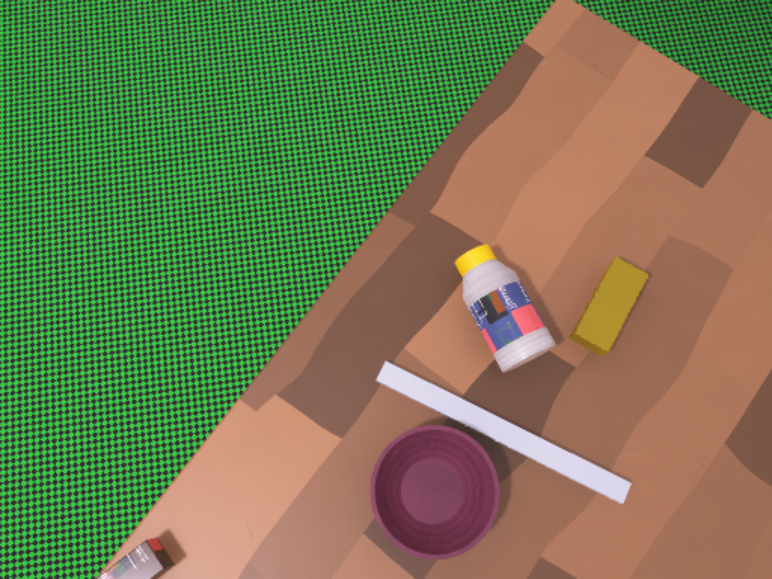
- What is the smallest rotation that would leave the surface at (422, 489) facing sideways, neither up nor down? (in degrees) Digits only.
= 90
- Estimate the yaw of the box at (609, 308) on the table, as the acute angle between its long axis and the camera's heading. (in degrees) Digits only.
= 31
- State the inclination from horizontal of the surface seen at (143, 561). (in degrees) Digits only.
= 0
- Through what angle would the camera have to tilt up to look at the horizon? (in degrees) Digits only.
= 74
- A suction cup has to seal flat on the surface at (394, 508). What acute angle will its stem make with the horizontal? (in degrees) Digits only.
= 41
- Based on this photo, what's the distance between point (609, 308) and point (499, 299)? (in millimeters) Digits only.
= 92
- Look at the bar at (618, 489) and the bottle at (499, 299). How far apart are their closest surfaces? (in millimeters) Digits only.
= 32
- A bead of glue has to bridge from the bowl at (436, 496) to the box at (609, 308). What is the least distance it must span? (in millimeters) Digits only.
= 115
